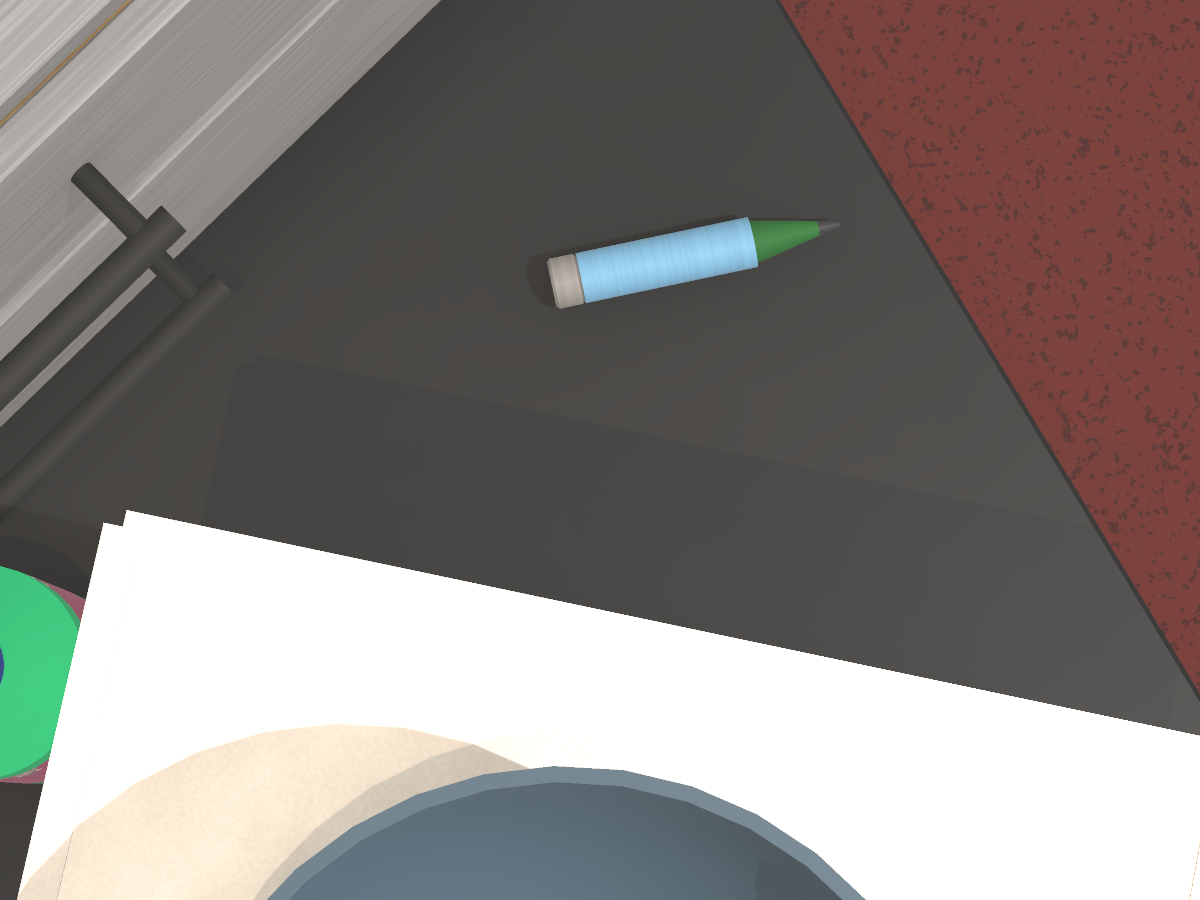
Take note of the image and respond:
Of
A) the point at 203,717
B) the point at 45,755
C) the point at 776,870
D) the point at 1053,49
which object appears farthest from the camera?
the point at 1053,49

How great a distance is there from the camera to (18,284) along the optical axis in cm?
98.6

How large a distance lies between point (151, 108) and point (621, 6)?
9.43 inches

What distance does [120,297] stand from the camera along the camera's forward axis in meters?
1.10

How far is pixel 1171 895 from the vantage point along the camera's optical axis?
630 millimetres

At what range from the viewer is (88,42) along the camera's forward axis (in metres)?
0.90

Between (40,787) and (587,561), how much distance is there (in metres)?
0.21

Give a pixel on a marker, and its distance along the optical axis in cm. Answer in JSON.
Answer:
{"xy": [675, 258], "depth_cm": 110.5}

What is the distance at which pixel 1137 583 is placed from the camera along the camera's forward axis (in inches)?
69.57

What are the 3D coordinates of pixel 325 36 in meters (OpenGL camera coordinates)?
(-0.091, 0.137, -1.040)

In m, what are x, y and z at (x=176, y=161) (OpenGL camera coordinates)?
(-0.137, 0.093, -1.017)

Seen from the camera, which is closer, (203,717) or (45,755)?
(203,717)

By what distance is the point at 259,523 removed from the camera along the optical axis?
1.11 metres

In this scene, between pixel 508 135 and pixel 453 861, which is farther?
pixel 508 135

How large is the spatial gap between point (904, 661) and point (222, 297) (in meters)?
0.27

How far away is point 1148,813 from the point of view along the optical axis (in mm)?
632

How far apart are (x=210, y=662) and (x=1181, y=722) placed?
54.6cm

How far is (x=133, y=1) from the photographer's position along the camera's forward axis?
898mm
